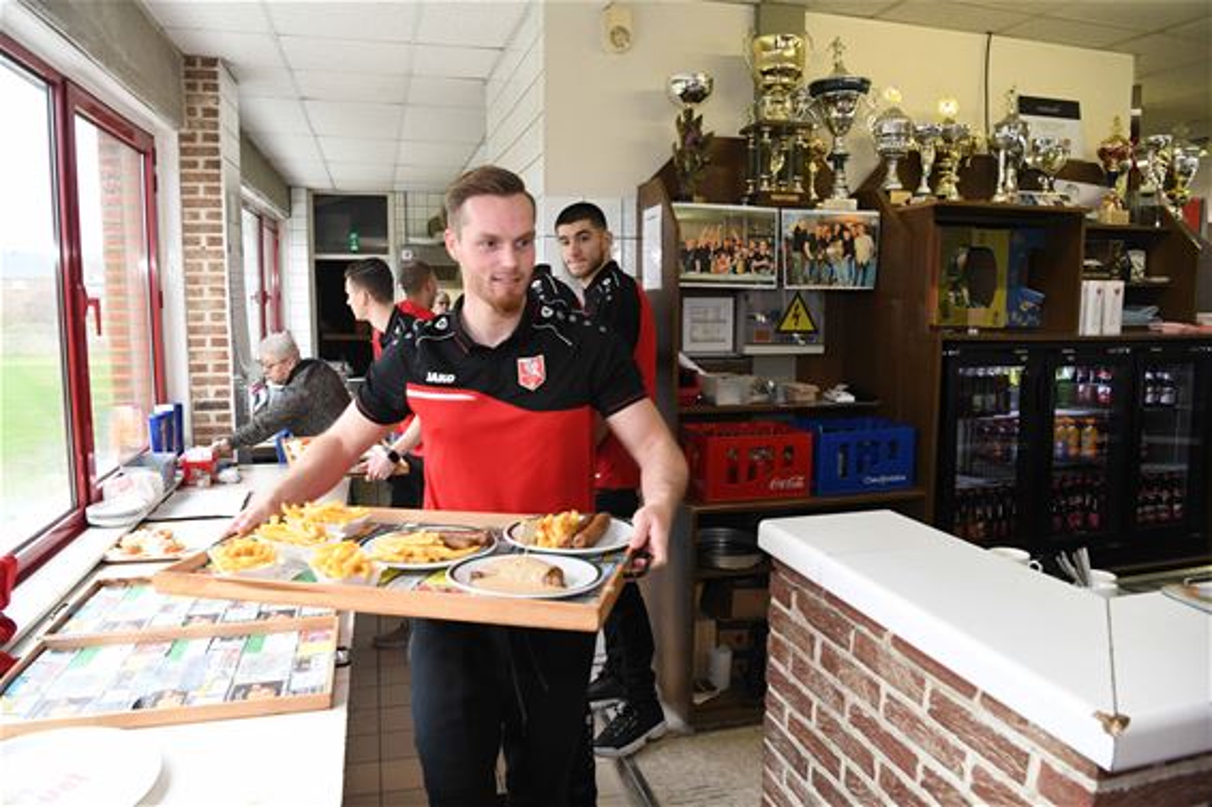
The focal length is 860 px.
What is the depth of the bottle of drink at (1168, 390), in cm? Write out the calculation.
Edges: (1167, 370), (1167, 405)
Physical size ≈ 18.3 cm
Size in pixels = 405 - 370 = 35 px
Depth = focal length · physical size / size in pixels = 860 · 18.3 / 35 = 449.7 cm
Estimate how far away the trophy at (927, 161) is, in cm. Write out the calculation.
Edges: (927, 123), (927, 197)
Physical size ≈ 35.0 cm
Size in pixels = 197 - 123 = 74 px
Depth = focal length · physical size / size in pixels = 860 · 35.0 / 74 = 406.8 cm
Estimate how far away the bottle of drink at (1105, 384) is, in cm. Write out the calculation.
Edges: (1104, 367), (1103, 406)
Physical size ≈ 19.9 cm
Size in pixels = √((1104 - 1103)² + (406 - 367)²) = 39 px
Depth = focal length · physical size / size in pixels = 860 · 19.9 / 39 = 438.8 cm
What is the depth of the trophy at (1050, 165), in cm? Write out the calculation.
Edges: (1050, 137), (1050, 201)
Physical size ≈ 31.7 cm
Size in pixels = 201 - 137 = 64 px
Depth = focal length · physical size / size in pixels = 860 · 31.7 / 64 = 426.0 cm
